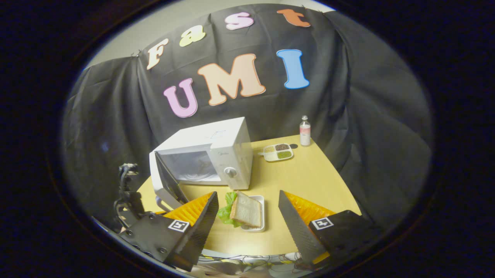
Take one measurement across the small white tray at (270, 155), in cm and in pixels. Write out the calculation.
True span ≈ 17.4 cm
Opposite edges: (261, 155), (292, 150)
Span in the image = √((292 - 261)² + (155 - 150)²) = 31 px
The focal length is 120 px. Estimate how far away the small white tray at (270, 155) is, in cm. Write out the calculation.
Depth = focal length × true span / span in the image = 120 × 17.4 / 31 = 67.4 cm
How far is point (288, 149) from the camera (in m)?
0.667
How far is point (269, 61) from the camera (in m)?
0.561
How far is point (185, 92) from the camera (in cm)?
70.1
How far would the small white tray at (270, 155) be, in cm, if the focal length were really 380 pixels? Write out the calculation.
Depth = focal length × true span / span in the image = 380 × 17.4 / 31 = 213.3 cm
